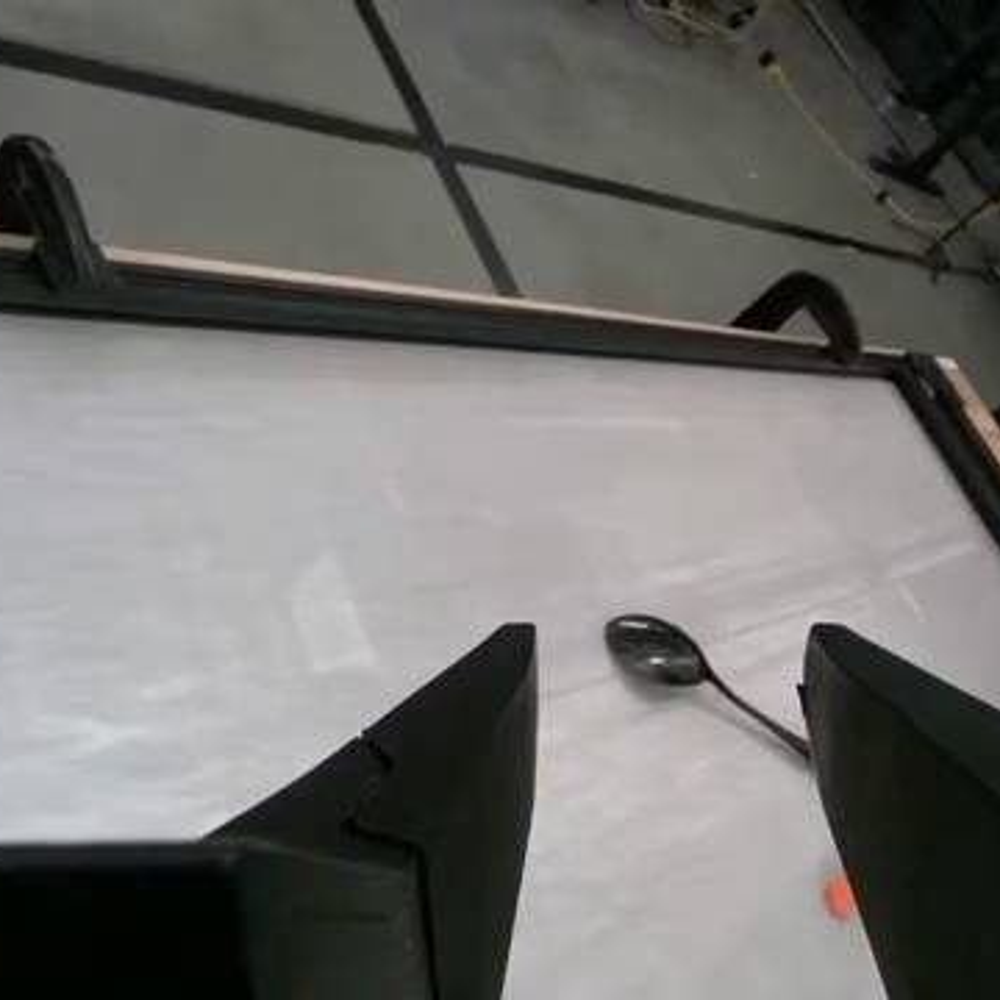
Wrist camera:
Query: Along the approach vector, what's the offset from the TCP to the black spoon @ [651, 648]?
Options: 6.8 cm | 14.5 cm | 30.6 cm
Result: 30.6 cm
